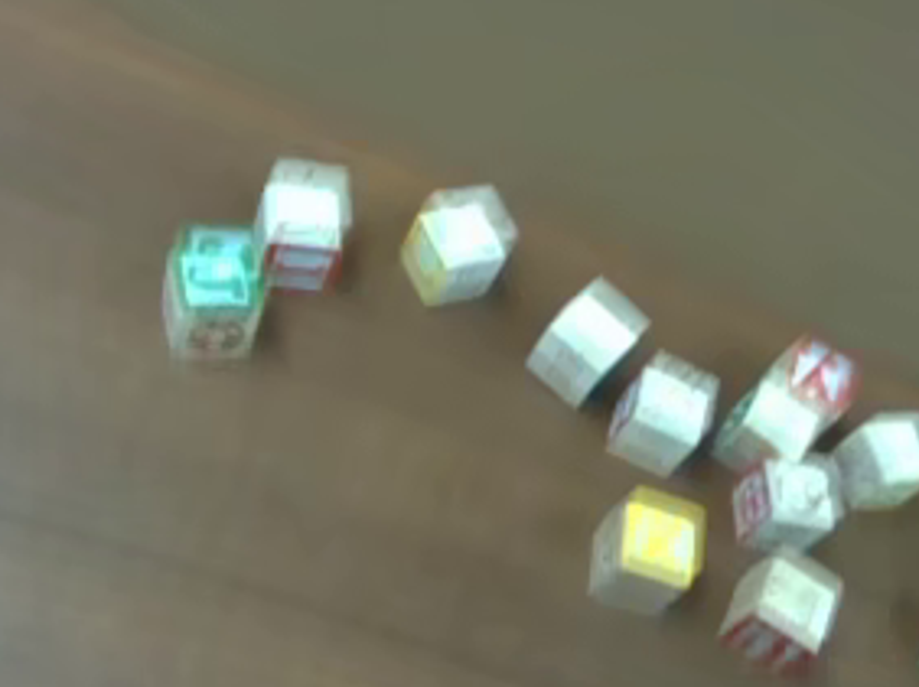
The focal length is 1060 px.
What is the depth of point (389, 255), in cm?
45.7
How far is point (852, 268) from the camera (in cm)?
49.2
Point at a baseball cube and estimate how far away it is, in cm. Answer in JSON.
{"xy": [650, 532], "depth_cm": 39.5}
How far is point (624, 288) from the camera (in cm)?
49.9
